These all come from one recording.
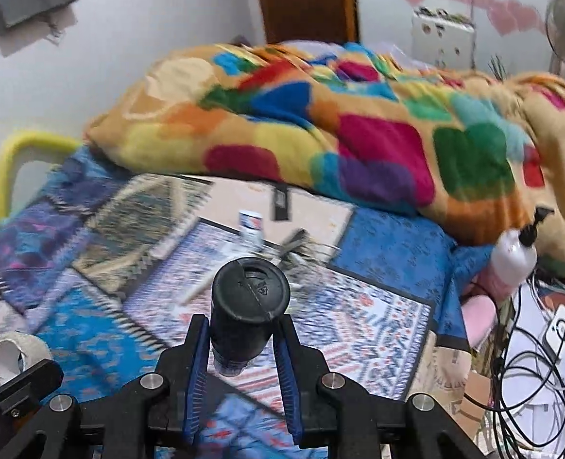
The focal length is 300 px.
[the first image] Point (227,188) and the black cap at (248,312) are 39 centimetres apart.
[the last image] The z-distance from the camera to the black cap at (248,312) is 9 centimetres.
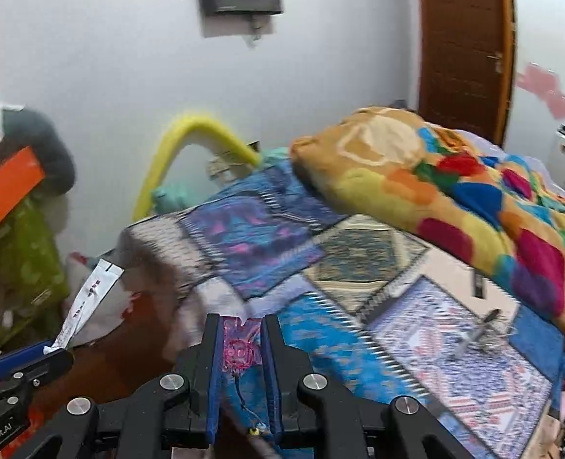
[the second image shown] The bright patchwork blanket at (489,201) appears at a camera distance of 57 centimetres.
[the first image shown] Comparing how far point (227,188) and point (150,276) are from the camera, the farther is point (227,188).
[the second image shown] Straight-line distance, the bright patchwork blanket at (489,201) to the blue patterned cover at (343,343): 49 centimetres.
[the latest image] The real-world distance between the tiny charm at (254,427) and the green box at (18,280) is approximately 62 centimetres.
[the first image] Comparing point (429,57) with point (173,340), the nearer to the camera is point (173,340).
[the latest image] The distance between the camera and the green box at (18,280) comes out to 49 centimetres.
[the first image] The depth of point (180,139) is 52 centimetres.
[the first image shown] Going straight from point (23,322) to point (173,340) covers 26 centimetres.
